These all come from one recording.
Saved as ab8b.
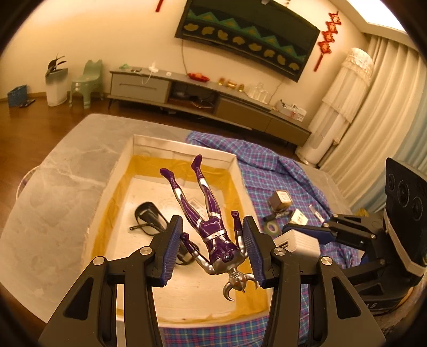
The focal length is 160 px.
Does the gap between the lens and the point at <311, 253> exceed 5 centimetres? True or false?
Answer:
True
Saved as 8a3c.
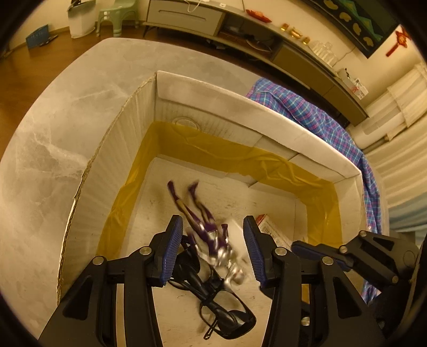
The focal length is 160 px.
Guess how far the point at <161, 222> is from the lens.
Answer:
17.1 centimetres
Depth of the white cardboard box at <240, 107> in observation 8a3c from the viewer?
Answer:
10.2 centimetres
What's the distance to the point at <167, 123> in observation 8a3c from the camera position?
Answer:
13.1 centimetres
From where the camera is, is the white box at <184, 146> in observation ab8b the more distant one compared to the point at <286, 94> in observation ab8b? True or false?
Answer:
False
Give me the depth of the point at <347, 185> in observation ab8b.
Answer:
145.2 centimetres
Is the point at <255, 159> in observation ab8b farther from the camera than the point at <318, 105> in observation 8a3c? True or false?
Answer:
False
